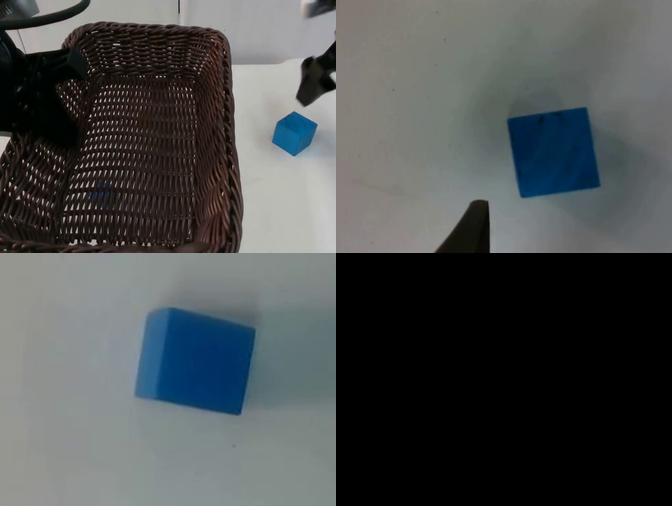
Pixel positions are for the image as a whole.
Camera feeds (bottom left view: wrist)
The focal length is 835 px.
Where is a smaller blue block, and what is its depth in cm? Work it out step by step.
Pixel: (196, 361)
Edge pixels: (141, 350), (250, 369)
Span in the image = sqrt((250 - 141)^2 + (369 - 350)^2) = 111 px
True span ≈ 3.7 cm
Depth = focal length * true span / span in the image = 835 * 3.7 / 111 = 27.8 cm
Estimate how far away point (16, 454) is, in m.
0.272
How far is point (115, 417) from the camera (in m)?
0.283
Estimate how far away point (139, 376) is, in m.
0.279
